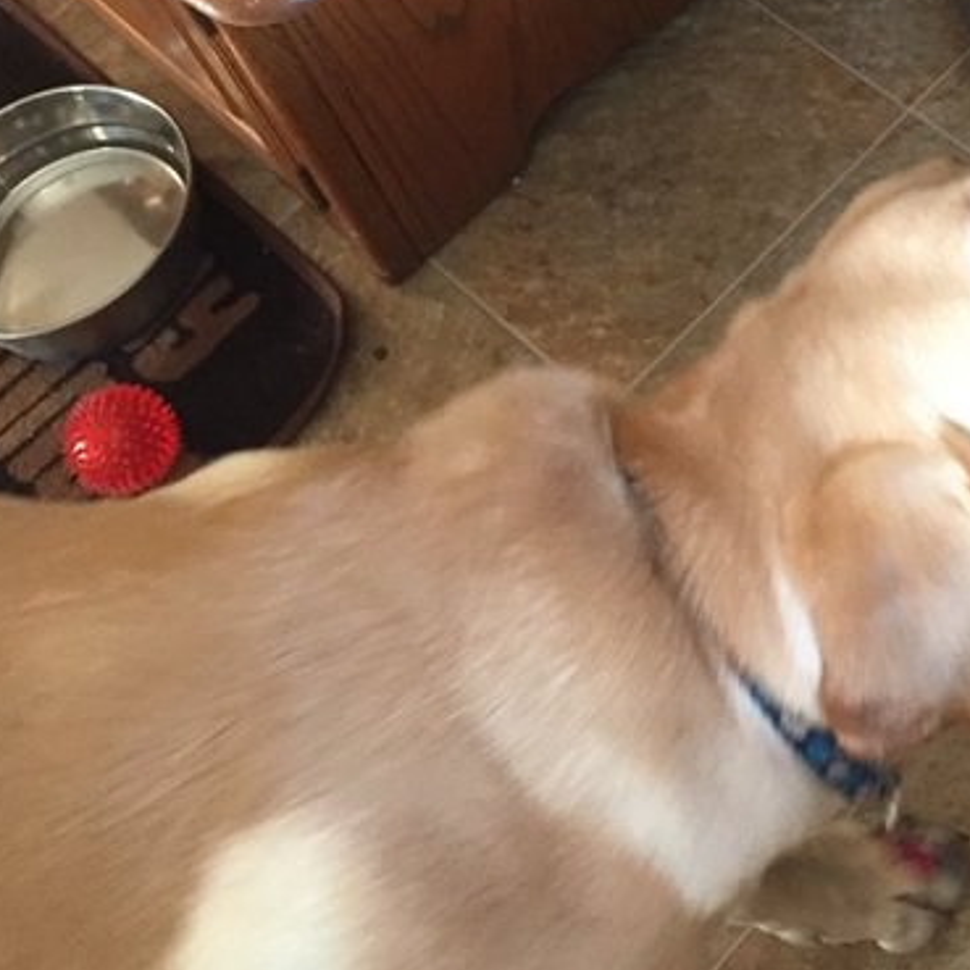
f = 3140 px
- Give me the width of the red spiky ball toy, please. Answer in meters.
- Approx. 0.07 m
